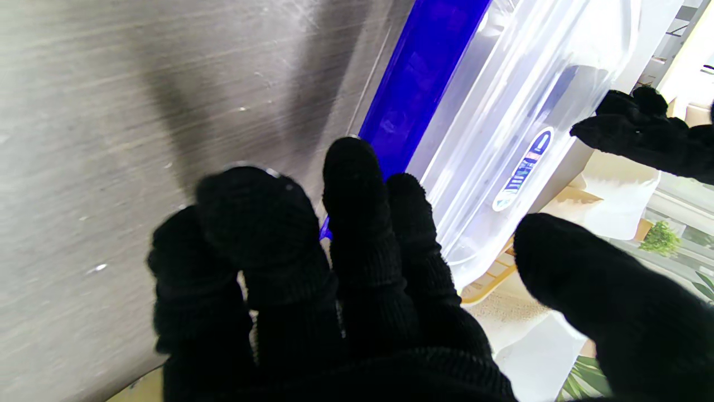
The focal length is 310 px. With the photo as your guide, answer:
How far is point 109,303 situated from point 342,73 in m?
0.15

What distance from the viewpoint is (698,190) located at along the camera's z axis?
0.76 metres

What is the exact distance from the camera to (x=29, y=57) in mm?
79

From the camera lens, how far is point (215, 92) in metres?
0.11

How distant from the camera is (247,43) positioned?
112 millimetres

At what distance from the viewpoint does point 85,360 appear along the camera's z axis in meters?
0.14

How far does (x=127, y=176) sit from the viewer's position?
0.11 m

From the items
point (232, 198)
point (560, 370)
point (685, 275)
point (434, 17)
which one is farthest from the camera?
point (685, 275)

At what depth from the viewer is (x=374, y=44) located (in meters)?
0.15

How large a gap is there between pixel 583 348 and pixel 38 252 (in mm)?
617

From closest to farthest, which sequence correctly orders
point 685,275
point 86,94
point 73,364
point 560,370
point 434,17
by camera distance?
point 86,94, point 434,17, point 73,364, point 560,370, point 685,275

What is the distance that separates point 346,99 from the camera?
15.7 cm

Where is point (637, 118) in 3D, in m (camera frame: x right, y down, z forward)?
(0.156, -0.045, 0.171)

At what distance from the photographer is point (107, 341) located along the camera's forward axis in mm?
143

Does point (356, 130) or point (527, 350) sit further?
point (527, 350)

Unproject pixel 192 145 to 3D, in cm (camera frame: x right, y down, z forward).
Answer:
(-6.8, -2.1, 12.0)

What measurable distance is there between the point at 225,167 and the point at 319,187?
60mm

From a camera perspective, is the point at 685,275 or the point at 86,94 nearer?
the point at 86,94

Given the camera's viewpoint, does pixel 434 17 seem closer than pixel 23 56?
No

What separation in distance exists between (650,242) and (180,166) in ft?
2.89

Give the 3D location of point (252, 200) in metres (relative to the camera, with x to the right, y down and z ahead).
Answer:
(-0.026, 0.000, 0.070)

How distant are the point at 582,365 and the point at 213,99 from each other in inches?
22.75

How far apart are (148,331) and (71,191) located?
0.09 meters
